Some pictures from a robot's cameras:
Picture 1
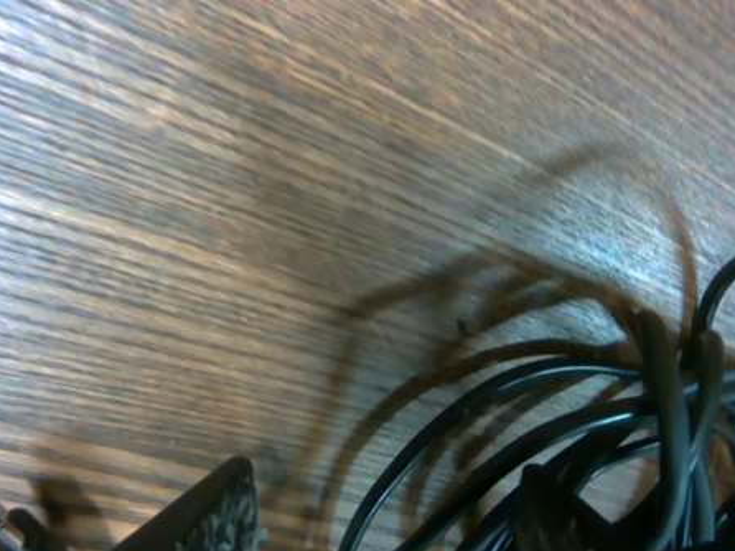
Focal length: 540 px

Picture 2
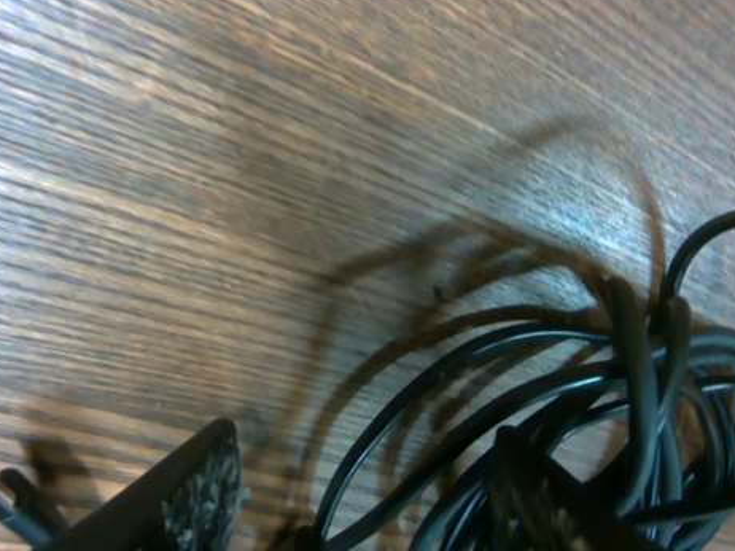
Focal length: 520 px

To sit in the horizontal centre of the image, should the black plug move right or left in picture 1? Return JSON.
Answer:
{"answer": "right"}
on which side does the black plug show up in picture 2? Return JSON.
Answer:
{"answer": "left"}
